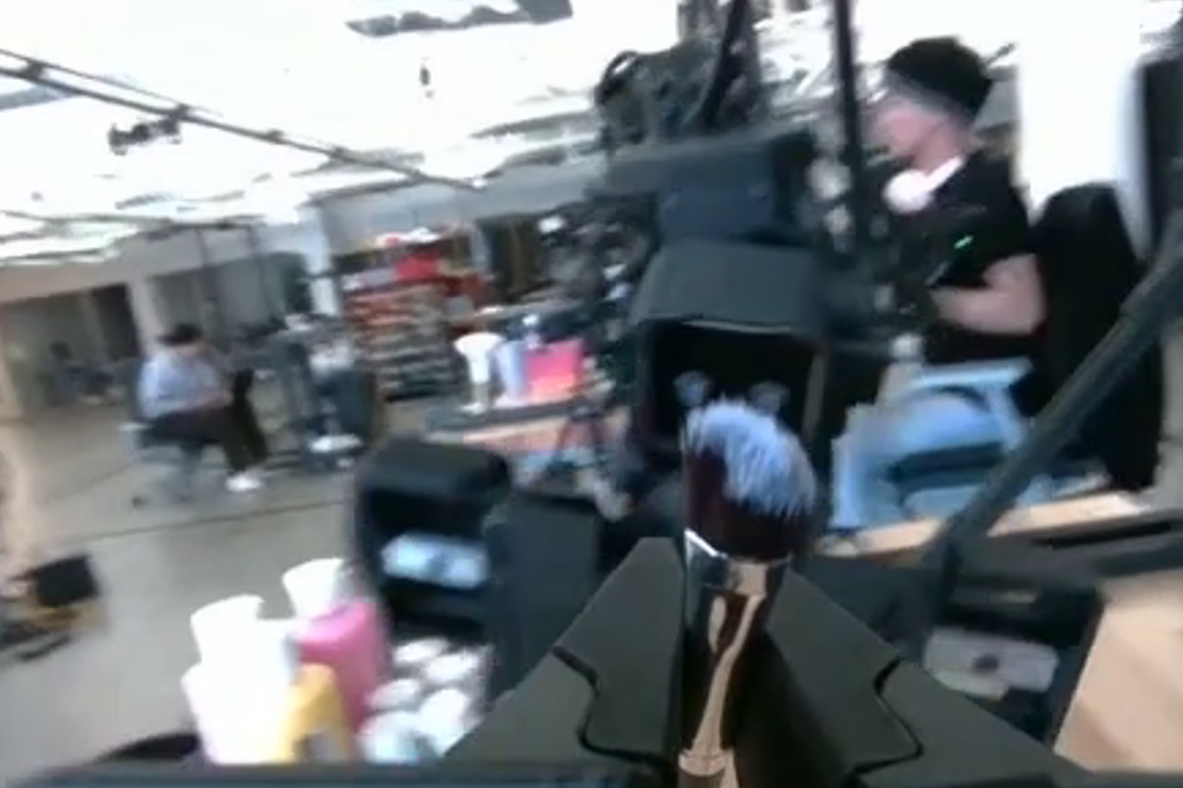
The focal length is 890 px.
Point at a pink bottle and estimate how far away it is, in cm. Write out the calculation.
Pixel: (339, 628)
Edge pixels: (322, 561), (362, 719)
Size in pixels = sqrt((362 - 322)^2 + (719 - 561)^2) = 163 px
True size: about 8.6 cm
Distance from the camera = focal length * true size / size in pixels = 890 * 8.6 / 163 = 47.0 cm
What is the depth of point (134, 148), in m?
4.760
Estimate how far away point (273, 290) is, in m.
5.091
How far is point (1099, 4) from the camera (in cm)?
357.0
